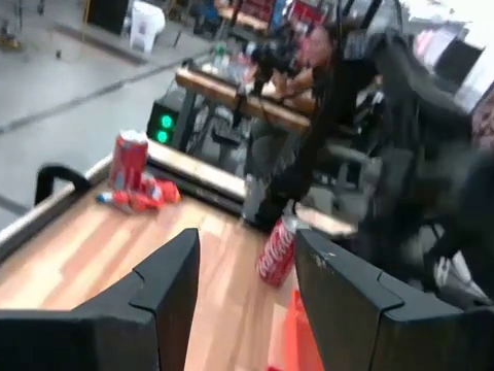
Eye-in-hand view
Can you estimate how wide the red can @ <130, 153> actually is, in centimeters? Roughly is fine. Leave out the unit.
6
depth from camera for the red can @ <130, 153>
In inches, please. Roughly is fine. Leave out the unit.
26
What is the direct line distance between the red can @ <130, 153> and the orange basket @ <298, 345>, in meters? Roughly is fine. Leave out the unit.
0.45
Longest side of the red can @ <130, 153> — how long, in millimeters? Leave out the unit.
123
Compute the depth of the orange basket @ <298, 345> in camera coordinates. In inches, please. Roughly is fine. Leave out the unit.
20
